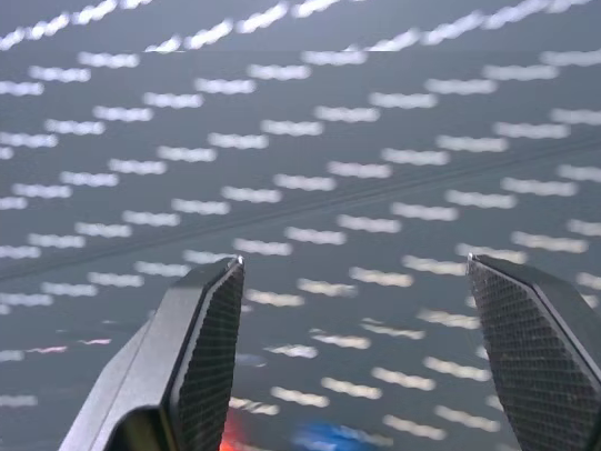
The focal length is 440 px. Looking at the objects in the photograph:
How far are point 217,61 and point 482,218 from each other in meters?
0.146

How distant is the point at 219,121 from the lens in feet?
0.710

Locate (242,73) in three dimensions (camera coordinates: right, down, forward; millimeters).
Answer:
(-28, -74, 214)

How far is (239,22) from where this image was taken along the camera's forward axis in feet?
0.700

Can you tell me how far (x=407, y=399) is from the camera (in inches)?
7.89

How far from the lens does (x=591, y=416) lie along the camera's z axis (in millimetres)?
59

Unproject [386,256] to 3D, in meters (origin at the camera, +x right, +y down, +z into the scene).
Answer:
(0.039, 0.014, 0.201)

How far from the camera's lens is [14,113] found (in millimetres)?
234

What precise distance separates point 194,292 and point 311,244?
130 mm

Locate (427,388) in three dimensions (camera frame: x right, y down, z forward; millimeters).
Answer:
(59, 75, 199)

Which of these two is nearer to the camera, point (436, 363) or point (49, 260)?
point (436, 363)

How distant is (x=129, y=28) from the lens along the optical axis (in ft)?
0.728

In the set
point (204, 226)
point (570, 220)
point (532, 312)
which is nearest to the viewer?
point (532, 312)

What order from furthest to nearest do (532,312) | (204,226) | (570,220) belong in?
(204,226) > (570,220) > (532,312)

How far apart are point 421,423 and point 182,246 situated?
14.2cm

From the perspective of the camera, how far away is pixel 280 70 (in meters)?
0.211

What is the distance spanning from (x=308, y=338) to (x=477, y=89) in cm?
13.9

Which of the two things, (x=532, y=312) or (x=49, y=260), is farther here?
(x=49, y=260)

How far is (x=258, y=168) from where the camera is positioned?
0.704 ft

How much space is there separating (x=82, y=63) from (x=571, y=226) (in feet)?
0.813

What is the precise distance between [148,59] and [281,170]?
8.7cm

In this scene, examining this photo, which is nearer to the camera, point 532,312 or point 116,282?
point 532,312

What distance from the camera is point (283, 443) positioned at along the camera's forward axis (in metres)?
0.210
